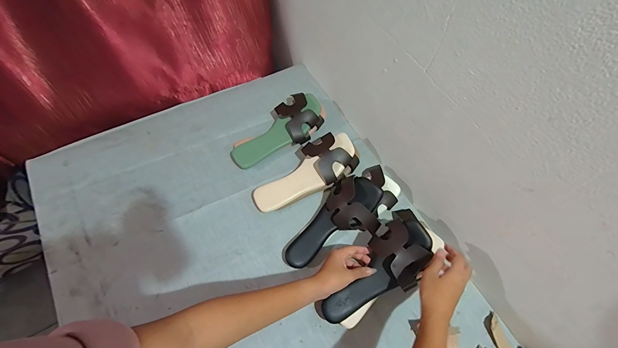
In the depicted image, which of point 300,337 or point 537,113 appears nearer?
point 537,113

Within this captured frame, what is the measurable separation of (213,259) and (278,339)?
18.9cm

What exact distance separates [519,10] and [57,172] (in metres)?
0.80

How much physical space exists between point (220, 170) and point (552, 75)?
1.895ft

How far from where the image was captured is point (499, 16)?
322 mm

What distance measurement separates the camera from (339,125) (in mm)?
724

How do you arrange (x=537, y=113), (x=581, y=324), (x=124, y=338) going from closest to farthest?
(x=124, y=338) → (x=537, y=113) → (x=581, y=324)

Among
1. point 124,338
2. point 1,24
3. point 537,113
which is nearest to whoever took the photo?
point 124,338

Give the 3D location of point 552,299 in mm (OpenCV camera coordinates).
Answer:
(362, 186, 428)

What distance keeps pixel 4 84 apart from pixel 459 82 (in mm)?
860

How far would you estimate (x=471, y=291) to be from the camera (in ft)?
1.83

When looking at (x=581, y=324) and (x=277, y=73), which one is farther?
(x=277, y=73)

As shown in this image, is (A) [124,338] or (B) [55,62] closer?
(A) [124,338]

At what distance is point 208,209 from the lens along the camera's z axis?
23.54 inches

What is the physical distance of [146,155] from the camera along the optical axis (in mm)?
632

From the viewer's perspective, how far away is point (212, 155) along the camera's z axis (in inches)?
26.15

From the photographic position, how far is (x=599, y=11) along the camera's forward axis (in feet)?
0.82

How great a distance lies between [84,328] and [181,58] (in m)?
0.63

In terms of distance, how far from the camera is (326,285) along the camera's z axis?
0.46m

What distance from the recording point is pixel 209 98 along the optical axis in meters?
0.74

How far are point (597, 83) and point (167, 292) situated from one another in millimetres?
659

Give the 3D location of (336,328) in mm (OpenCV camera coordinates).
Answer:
(50, 279, 520)

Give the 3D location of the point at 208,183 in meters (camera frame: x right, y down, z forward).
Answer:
(-0.220, 0.021, 0.629)
